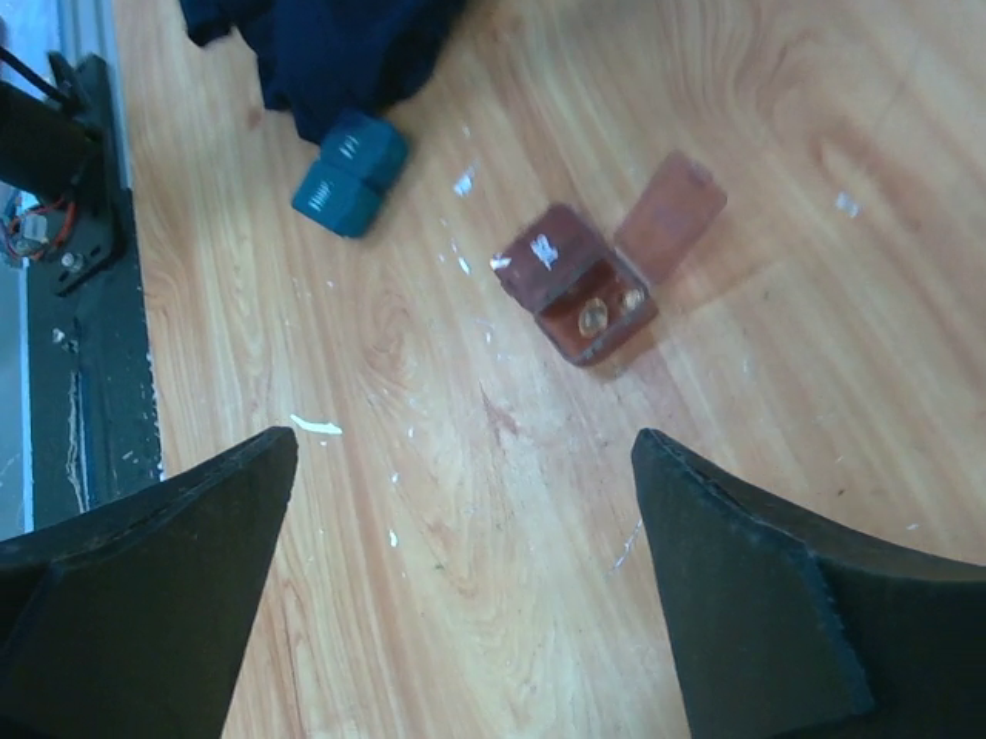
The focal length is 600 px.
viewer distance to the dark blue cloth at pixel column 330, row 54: 28.1 cm
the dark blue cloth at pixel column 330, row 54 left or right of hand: left
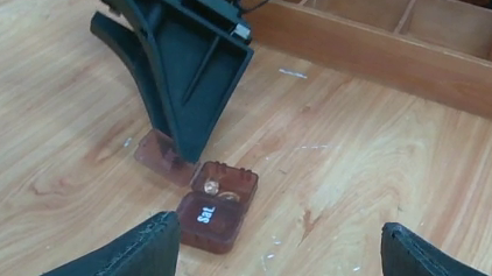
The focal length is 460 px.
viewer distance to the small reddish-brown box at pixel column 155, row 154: 28.7 cm
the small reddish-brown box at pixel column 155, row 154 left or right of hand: left
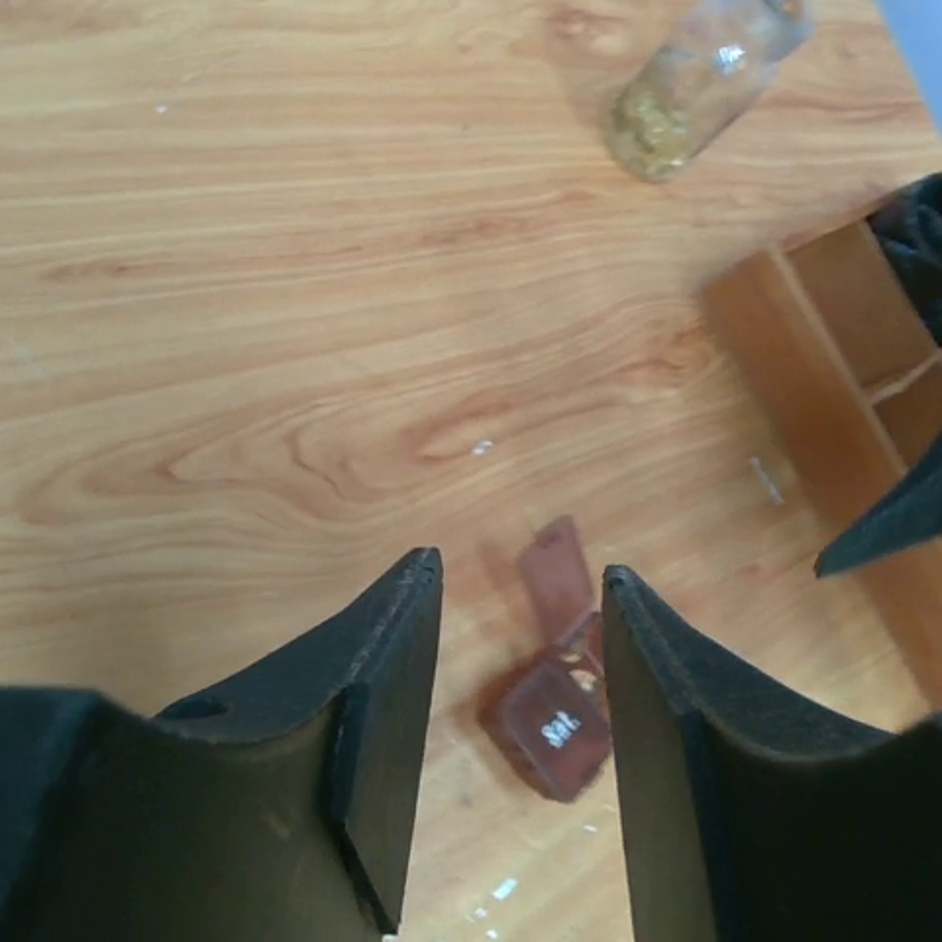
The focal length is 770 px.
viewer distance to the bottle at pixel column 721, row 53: 33.2 cm
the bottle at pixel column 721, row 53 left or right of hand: right
